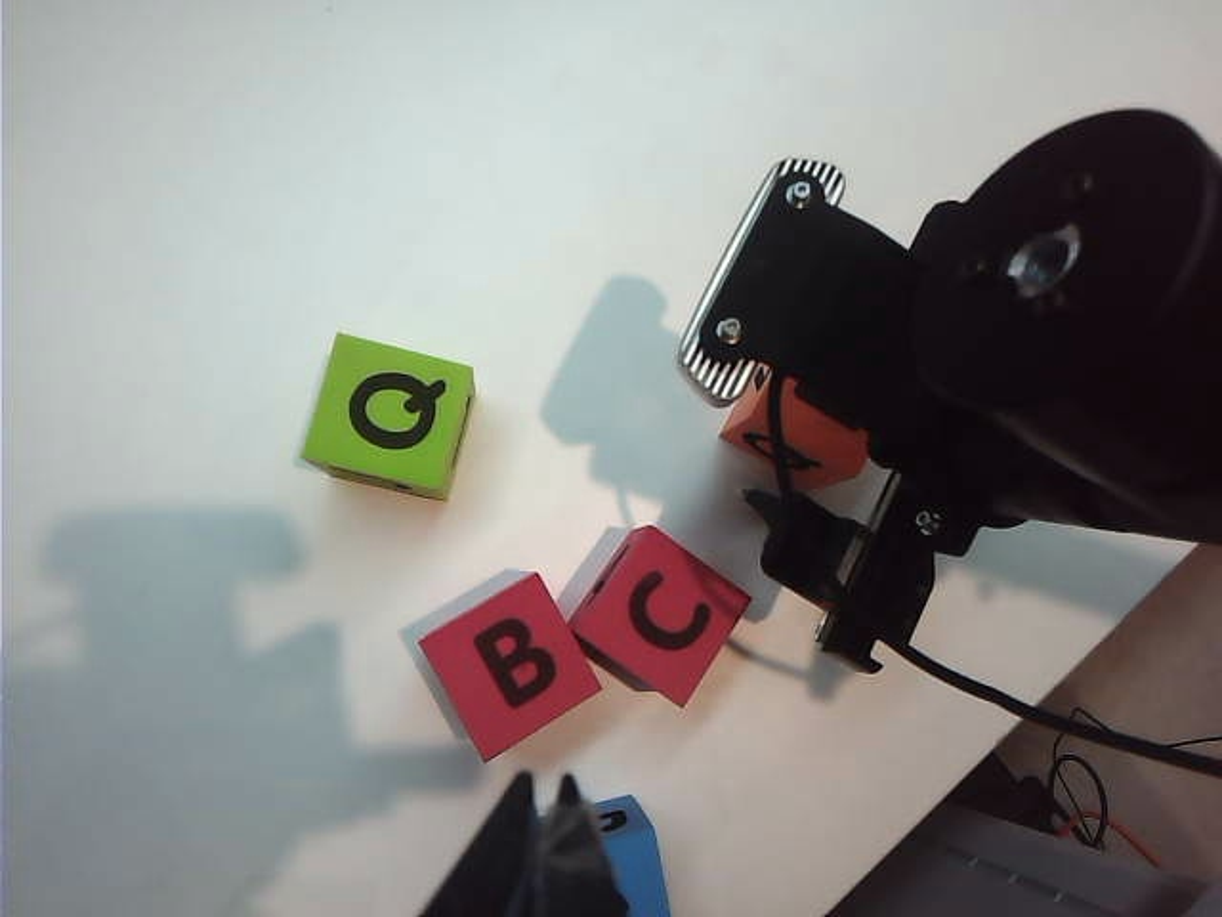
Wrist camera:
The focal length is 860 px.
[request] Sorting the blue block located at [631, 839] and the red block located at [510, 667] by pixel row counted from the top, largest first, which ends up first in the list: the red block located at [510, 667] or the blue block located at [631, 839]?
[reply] the blue block
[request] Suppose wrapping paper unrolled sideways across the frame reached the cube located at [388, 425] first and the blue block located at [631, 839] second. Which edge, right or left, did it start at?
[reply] left
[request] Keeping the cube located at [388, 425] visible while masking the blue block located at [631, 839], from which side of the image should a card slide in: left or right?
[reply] right
